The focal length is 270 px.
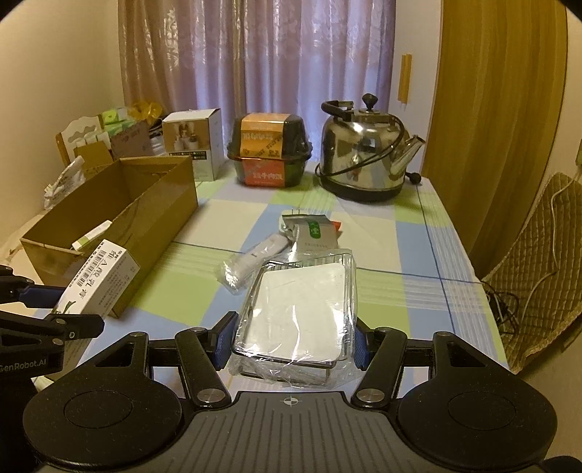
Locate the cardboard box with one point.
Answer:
(111, 215)

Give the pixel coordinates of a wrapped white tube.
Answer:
(255, 257)

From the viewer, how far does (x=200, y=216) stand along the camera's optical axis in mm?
567

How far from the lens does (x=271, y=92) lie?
1396 millimetres

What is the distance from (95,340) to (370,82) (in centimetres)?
160.1

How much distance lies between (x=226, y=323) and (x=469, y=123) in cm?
85.2

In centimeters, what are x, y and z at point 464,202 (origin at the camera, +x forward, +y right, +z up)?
(77.1, 58.6, 16.8)

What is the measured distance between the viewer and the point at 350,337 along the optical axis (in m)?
0.111

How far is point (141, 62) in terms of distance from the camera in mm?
1347

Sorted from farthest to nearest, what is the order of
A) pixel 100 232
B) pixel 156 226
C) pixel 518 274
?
pixel 518 274 > pixel 156 226 > pixel 100 232

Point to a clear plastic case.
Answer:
[302, 302]

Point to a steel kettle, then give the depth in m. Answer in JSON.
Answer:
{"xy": [364, 160], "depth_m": 0.555}

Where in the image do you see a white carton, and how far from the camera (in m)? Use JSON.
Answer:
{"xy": [193, 142], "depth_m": 0.624}

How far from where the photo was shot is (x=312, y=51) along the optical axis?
47.96 inches

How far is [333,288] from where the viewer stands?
0.128 meters

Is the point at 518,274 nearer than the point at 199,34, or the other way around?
the point at 518,274

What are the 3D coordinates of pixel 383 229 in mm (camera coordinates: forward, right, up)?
(538, 193, 49)

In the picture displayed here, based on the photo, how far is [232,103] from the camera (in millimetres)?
1429

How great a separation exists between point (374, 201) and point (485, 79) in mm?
532

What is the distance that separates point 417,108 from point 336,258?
0.909 m

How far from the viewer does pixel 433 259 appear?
0.464m

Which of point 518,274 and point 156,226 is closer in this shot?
point 156,226
